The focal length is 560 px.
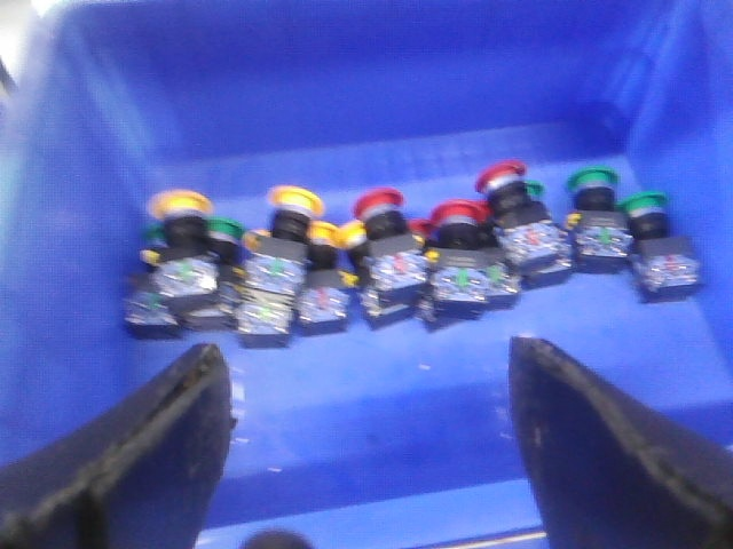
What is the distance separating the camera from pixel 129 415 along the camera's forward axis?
0.271 feet

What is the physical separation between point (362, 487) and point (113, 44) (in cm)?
32.2

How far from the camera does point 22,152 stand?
0.276 metres

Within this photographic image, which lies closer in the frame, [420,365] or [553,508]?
[553,508]

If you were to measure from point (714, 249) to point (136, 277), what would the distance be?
390 millimetres

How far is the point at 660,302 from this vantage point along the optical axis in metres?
0.408

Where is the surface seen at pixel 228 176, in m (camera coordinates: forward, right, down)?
(0.463, -0.114, -0.060)

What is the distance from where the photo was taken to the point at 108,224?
1.203ft

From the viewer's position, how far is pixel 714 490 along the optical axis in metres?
0.062

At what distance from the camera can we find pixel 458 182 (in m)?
0.466

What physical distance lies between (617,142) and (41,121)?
427mm

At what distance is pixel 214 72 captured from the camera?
39.5 cm

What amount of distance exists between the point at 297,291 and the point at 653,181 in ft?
0.958

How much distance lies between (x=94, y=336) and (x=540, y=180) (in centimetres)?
34.9

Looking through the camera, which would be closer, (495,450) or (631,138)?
(495,450)

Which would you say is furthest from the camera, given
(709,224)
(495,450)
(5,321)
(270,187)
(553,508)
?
(270,187)

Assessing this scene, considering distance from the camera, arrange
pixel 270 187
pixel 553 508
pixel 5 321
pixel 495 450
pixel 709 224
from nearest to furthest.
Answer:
pixel 553 508
pixel 5 321
pixel 495 450
pixel 709 224
pixel 270 187

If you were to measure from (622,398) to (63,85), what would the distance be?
1.135ft

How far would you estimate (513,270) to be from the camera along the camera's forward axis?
0.394m

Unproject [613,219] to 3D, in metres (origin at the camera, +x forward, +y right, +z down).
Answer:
(0.413, 0.180, -0.022)

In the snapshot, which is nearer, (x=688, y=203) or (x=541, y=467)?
(x=541, y=467)

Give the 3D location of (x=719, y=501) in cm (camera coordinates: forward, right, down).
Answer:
(6.0, 3.8, 2.7)

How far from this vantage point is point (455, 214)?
0.386 meters
